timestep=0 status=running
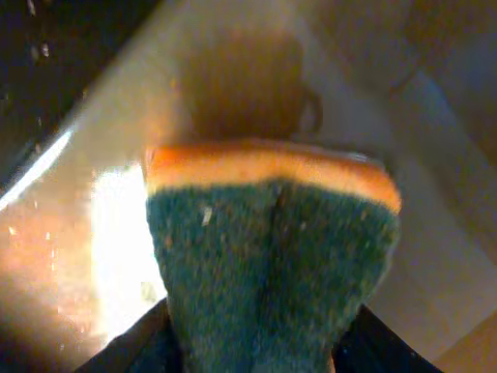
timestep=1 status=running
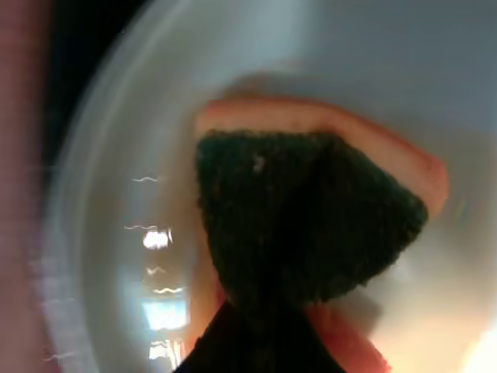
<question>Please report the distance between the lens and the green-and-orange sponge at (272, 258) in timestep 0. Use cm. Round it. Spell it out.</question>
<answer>Seven centimetres</answer>
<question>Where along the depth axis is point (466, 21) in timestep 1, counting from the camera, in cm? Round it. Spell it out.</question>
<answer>Eight centimetres</answer>
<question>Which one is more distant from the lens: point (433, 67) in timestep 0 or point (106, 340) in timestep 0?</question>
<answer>Point (106, 340) in timestep 0</answer>
